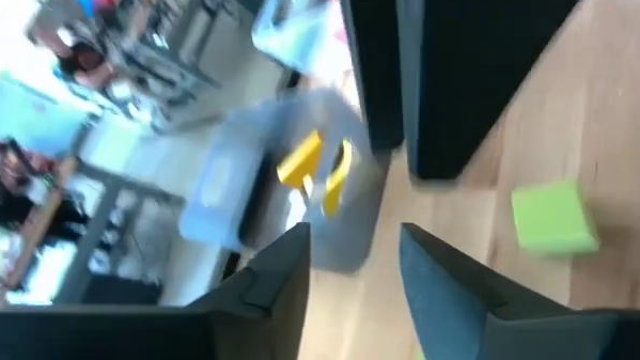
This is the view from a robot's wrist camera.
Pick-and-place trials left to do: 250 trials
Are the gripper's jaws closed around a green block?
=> No, they are empty.
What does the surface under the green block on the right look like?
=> It is a light brown surface with a wood-like look and faint lines between boards.
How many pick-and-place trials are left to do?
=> There are 250 trials left to do.
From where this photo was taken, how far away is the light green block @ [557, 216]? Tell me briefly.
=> Roughly 0.5 ft.
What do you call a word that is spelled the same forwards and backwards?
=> It is called a palindrome.
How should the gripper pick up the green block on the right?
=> Center the jaws over the block and close them gently on two opposite sides.
